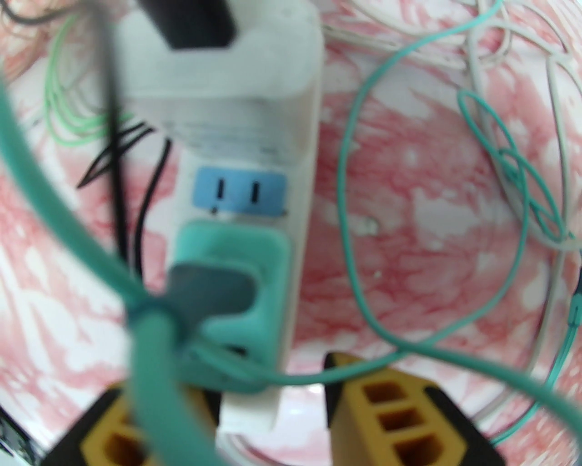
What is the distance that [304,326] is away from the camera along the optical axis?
13.3 cm

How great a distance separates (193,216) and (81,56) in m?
0.16

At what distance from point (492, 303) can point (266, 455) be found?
15.2 centimetres

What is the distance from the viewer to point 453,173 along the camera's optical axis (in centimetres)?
13.0

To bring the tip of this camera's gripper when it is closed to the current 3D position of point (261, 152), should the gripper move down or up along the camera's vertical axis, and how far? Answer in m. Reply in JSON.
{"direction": "up", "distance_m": 0.069}

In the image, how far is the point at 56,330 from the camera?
0.474 feet

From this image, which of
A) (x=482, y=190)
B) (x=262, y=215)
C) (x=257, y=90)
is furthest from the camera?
(x=482, y=190)

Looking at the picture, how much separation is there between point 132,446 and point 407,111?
0.553 feet

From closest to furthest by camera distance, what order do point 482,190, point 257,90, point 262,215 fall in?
point 257,90
point 262,215
point 482,190

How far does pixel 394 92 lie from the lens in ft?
0.44

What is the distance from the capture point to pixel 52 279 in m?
0.14

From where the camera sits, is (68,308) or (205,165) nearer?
(205,165)

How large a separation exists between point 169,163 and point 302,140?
8.3 centimetres

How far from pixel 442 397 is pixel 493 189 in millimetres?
122

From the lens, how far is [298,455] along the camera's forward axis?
131mm

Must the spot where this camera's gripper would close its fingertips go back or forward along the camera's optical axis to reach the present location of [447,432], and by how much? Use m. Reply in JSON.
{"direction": "back", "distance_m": 0.049}

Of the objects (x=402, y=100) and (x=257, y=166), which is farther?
(x=402, y=100)

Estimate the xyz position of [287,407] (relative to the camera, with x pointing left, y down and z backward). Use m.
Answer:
(-0.008, 0.095, -0.132)

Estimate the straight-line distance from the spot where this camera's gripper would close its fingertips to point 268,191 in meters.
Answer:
0.06

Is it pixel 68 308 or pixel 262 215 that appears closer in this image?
pixel 262 215

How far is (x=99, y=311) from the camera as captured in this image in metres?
0.14

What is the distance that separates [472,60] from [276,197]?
144mm

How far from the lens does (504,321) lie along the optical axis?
0.12m

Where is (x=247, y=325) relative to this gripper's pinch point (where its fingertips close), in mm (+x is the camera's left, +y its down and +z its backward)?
(10, -16, -1)

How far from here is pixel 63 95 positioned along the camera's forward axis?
0.14m

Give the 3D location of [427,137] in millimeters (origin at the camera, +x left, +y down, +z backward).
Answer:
(-77, -41, -131)

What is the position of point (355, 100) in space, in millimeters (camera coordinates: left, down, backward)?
(-40, -58, -134)
